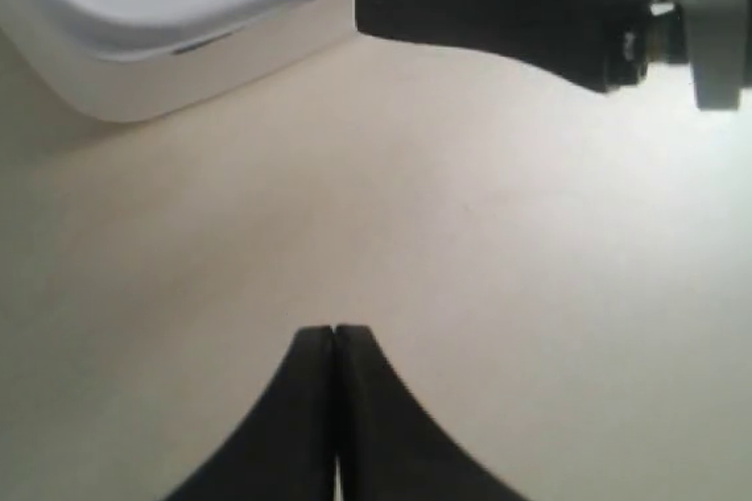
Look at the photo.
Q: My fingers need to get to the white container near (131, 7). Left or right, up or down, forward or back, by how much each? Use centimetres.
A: 4.1cm left, 6.2cm up, 3.5cm forward
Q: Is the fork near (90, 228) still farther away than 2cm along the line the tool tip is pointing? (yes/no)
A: I don't see a fork.
